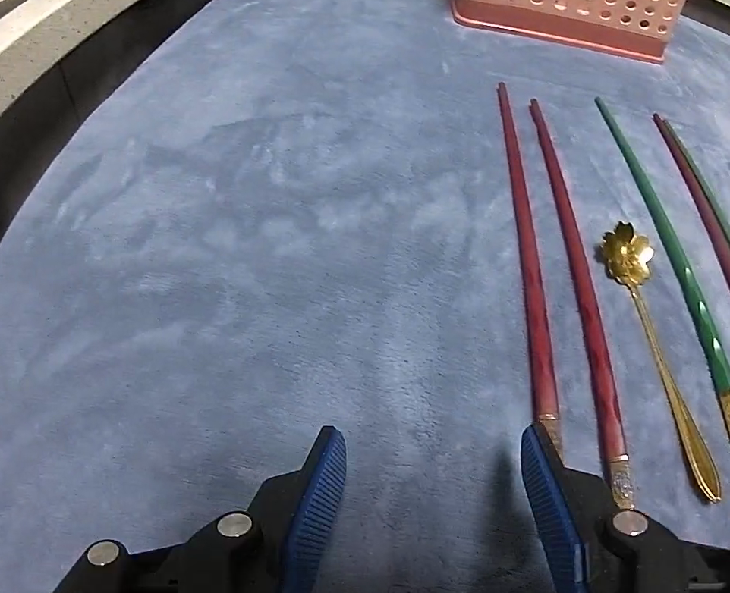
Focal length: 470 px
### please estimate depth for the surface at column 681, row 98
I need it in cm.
~26.9 cm

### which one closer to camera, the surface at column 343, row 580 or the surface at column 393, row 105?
the surface at column 343, row 580

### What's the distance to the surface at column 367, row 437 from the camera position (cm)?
~14.0 cm

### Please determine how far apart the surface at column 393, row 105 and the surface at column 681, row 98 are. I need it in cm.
~22.6 cm

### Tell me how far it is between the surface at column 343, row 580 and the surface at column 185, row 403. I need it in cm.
~7.7 cm

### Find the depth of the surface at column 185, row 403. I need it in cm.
~14.8 cm

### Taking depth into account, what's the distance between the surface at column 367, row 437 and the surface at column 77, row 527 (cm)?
~10.8 cm

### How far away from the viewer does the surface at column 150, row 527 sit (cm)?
~12.4 cm

